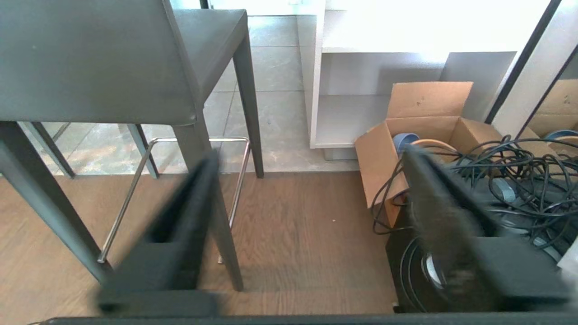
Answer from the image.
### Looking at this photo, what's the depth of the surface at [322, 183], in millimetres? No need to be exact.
1008 millimeters.

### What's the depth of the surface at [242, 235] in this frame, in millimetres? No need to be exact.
865 millimeters.

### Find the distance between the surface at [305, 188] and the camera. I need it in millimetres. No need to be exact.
991 millimeters.

